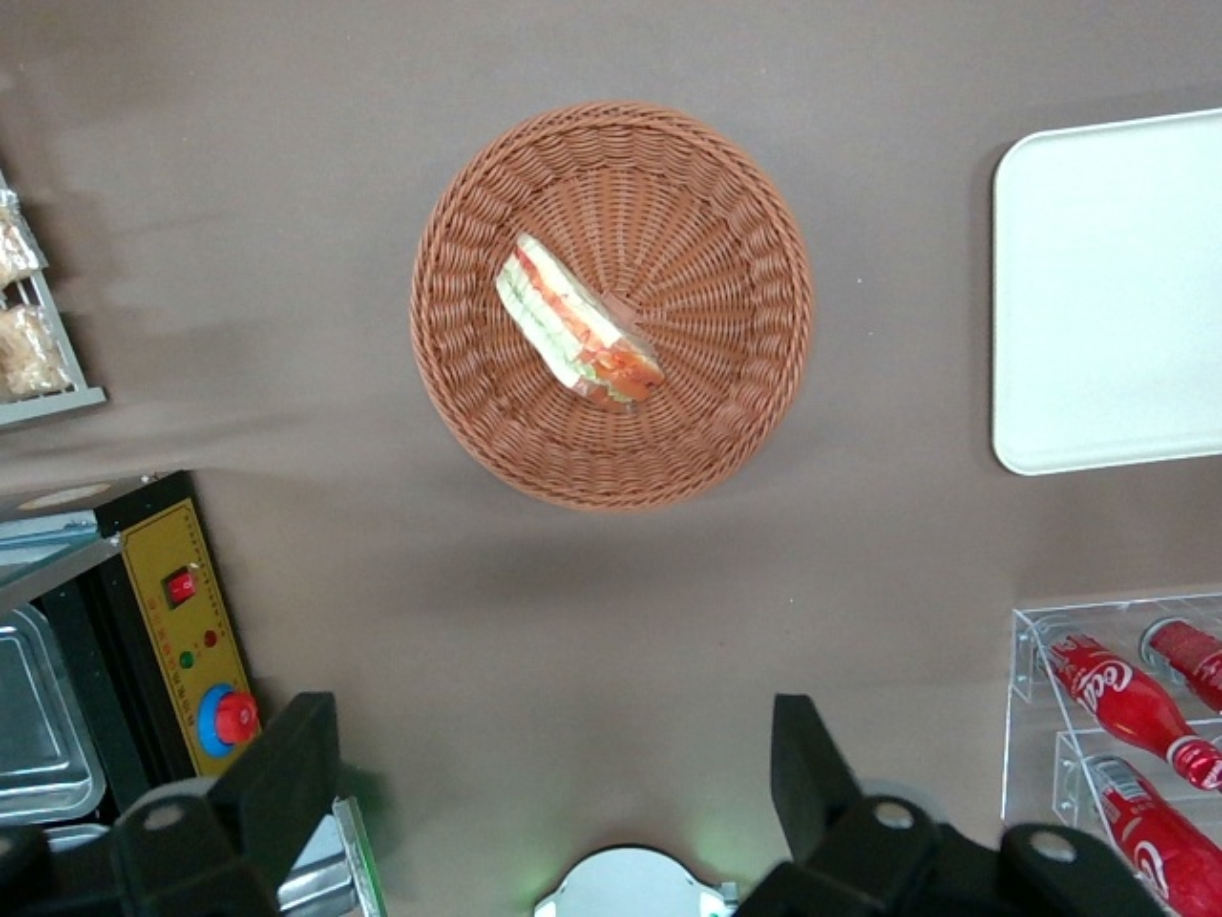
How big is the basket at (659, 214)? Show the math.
Real size ~ 28.9 cm
Edge pixels: (611, 104), (611, 509)
Size in the image = 509 - 104 = 405 px
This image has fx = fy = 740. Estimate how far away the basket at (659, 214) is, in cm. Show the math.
Distance from the camera = focal length * real size / size in the image = 740 * 28.9 / 405 = 52.8 cm
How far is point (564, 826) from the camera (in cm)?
71.3
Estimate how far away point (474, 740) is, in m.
0.691
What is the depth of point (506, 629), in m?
0.663
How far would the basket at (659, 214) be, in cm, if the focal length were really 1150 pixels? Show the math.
Distance from the camera = focal length * real size / size in the image = 1150 * 28.9 / 405 = 82.1 cm
